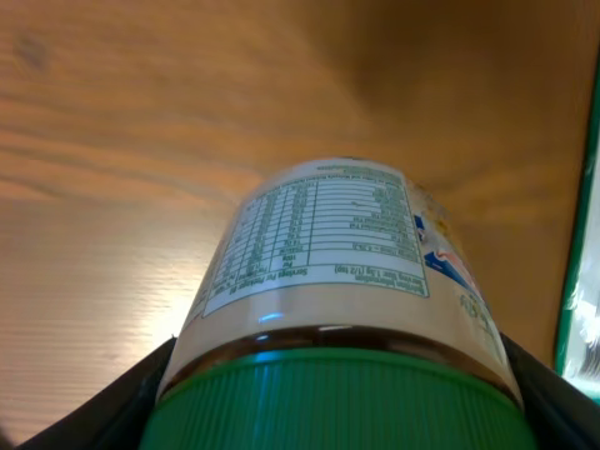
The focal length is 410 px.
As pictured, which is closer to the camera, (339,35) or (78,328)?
(339,35)

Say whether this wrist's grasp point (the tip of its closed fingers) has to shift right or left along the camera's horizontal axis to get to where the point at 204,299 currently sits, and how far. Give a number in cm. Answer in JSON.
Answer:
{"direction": "left", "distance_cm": 2.4}

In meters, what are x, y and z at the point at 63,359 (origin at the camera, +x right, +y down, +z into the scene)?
(-0.157, 0.089, 0.279)

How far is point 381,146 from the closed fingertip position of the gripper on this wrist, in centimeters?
18.4

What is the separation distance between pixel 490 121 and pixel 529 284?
0.117m

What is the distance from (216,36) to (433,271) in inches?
8.61

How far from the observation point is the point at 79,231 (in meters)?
0.262

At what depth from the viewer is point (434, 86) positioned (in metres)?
0.245

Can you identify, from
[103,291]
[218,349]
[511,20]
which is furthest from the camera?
[103,291]

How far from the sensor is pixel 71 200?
25.8cm

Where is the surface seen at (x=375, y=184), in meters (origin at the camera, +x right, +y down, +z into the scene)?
(0.016, -0.009, 0.087)

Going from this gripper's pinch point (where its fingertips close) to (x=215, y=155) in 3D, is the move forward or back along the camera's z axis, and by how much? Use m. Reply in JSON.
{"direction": "forward", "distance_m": 0.158}

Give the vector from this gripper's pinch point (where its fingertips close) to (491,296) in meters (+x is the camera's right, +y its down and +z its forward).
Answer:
(0.127, 0.016, 0.179)

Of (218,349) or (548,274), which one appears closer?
(218,349)

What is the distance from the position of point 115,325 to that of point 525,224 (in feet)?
0.925

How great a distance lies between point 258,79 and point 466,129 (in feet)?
0.439

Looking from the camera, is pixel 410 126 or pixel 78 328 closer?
pixel 410 126

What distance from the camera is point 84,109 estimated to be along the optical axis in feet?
0.810

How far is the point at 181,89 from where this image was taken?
24.5 centimetres

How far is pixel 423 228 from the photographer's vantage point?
0.079m

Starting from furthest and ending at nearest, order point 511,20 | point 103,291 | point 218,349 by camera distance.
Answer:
point 103,291
point 511,20
point 218,349

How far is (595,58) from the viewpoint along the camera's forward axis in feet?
0.793

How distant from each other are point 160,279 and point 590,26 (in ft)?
1.035

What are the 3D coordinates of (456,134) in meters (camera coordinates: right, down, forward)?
(0.100, -0.058, 0.251)

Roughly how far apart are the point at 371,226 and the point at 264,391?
0.035 metres

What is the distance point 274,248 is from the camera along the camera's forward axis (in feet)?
0.243

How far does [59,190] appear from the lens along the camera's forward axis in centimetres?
25.7
